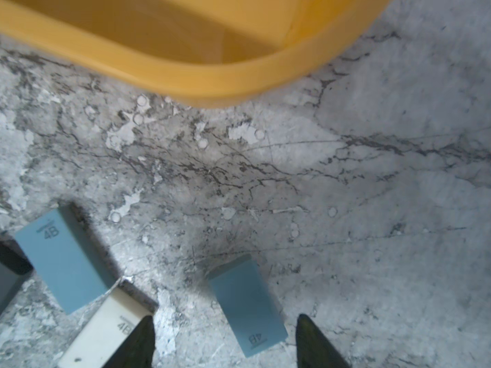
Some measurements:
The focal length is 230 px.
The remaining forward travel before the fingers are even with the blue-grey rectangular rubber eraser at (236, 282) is 0.023 m.
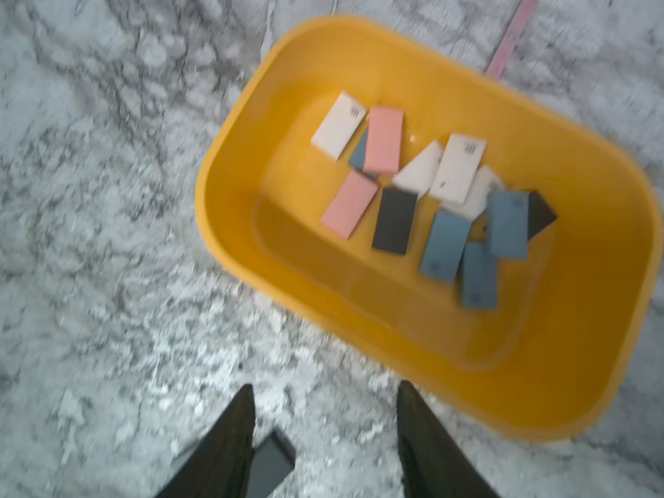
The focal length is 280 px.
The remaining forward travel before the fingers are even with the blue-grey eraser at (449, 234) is 0.120 m.
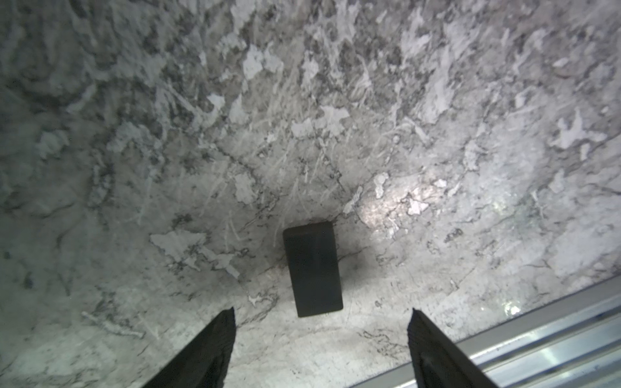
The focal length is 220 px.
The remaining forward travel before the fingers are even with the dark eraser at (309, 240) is 0.020 m.
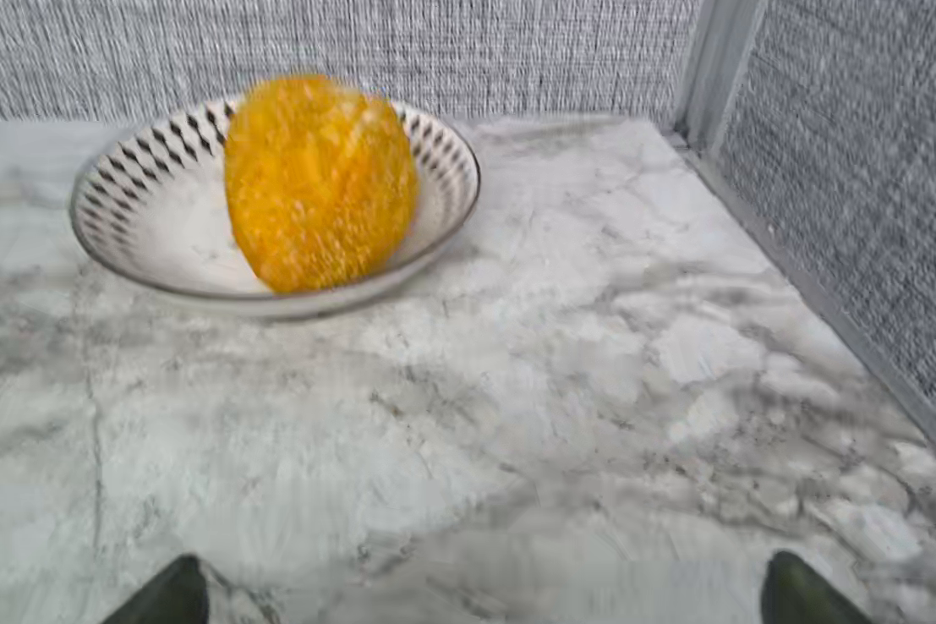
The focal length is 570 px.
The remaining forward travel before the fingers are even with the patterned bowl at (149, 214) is 0.225 m.
